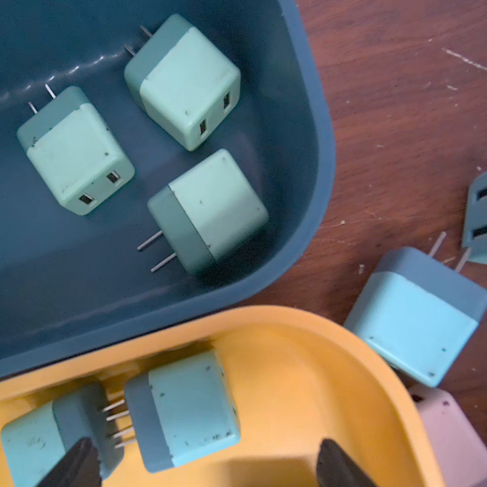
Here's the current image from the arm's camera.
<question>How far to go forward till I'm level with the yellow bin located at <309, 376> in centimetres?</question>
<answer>5.5</answer>
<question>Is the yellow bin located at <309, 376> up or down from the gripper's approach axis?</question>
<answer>down</answer>
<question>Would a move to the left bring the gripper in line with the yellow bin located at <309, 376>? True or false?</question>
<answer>False.</answer>
